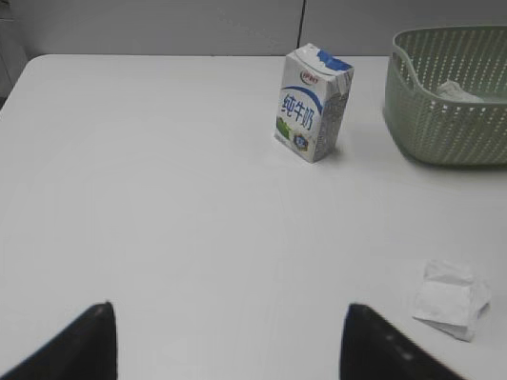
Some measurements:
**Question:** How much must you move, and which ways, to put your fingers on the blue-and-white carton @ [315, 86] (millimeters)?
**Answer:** Right: 90 mm / up: 30 mm / forward: 379 mm

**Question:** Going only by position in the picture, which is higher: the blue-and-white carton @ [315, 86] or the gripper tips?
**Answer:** The blue-and-white carton @ [315, 86]

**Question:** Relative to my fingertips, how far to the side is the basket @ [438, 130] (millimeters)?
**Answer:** Right: 213 mm

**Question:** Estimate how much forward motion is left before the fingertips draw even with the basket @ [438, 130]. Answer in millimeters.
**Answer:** 369 mm

